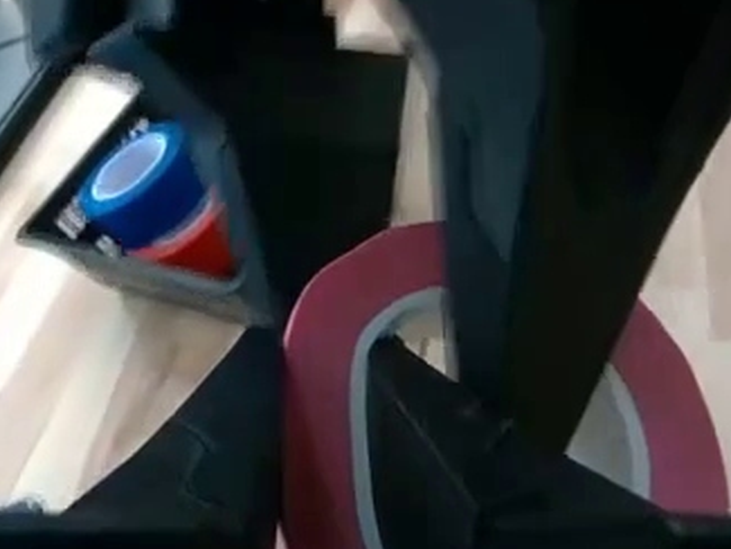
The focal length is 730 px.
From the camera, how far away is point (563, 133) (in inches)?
3.03

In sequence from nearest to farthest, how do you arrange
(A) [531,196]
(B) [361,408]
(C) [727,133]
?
(A) [531,196]
(B) [361,408]
(C) [727,133]

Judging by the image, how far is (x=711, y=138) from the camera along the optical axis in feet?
0.302

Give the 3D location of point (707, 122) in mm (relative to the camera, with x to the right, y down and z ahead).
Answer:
(39, -18, 90)

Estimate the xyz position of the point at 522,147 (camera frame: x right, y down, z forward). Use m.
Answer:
(0.016, -0.013, 0.076)

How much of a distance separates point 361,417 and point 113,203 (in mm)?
241

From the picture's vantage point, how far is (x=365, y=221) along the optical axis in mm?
138

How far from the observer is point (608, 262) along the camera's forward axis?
88 mm

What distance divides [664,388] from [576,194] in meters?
0.047

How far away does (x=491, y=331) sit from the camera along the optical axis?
8.5 cm

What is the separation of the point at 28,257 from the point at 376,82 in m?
0.346

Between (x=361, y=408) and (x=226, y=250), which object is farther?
(x=226, y=250)

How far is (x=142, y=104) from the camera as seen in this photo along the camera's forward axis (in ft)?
1.203

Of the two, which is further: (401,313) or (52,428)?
(52,428)

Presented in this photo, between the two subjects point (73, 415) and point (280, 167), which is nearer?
point (280, 167)

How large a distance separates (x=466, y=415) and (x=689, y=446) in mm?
49

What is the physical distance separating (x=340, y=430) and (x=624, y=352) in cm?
4.5

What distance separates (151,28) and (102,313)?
0.257 metres

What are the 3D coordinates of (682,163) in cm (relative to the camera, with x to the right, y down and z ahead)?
(3.7, -1.3, 9.1)

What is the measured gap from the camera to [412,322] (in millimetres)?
105

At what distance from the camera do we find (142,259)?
11.35 inches

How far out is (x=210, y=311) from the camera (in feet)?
1.038

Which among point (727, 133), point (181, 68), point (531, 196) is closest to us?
point (531, 196)
